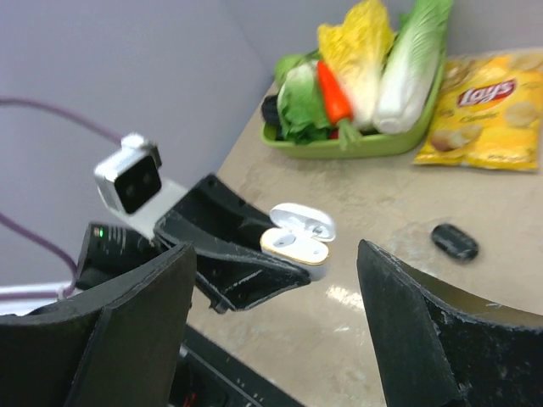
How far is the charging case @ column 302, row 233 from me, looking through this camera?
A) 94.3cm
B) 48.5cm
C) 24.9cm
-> C
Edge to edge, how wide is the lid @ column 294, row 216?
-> 2.1cm
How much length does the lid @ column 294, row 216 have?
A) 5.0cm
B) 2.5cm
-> A
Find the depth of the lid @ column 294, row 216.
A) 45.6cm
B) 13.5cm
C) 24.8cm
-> C
